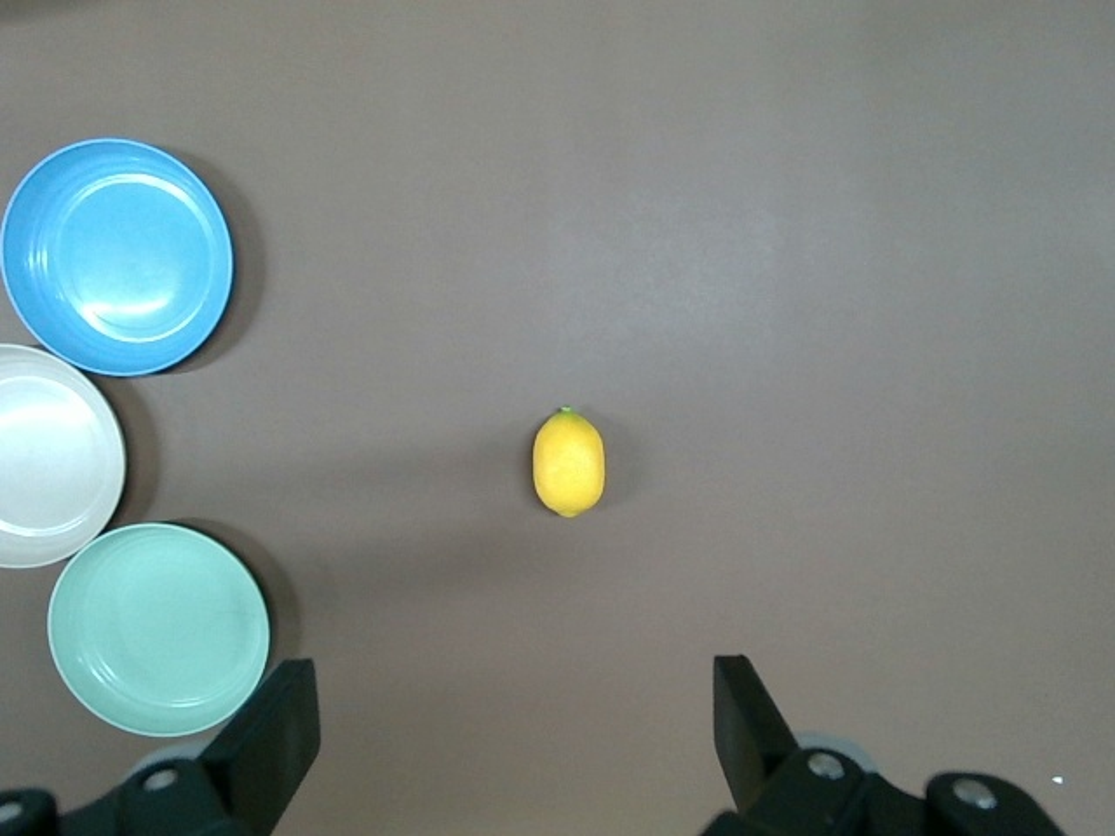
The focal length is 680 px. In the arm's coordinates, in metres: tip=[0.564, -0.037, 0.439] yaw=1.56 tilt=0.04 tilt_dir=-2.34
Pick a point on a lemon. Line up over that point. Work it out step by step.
Lemon: at (567, 443)
Spot straight below the gripper: (559, 454)
Offset right in the image ≈ 0.007 m
Offset up in the image ≈ 0.009 m
Image right, in the arm's axes = (cos(yaw), sin(yaw)) = (cos(1.56), sin(1.56)) = (0.011, 1.000)
Image up, in the arm's axes = (-sin(yaw), cos(yaw)) = (-1.000, 0.011)
Move = offset right × image right + offset up × image up = 0.007 × (0.011, 1.000) + 0.009 × (-1.000, 0.011) = (-0.009, 0.007) m
Goal = tip + move = (0.564, -0.037) + (-0.009, 0.007) = (0.555, -0.030) m
Distance to move = √((-0.009)² + 0.007²) = 0.011 m
Lined up before moving (within 0.02 m)? 0.011 < 0.02, so yes
